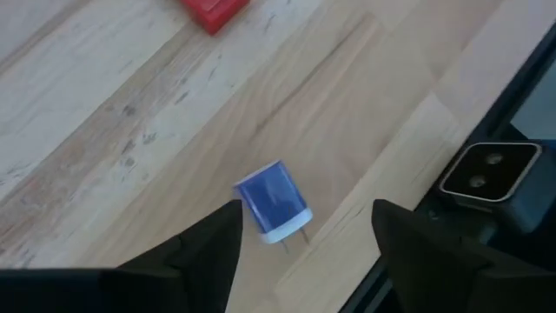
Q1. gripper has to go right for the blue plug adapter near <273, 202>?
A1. No

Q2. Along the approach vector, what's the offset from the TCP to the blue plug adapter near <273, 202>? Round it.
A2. 1 in

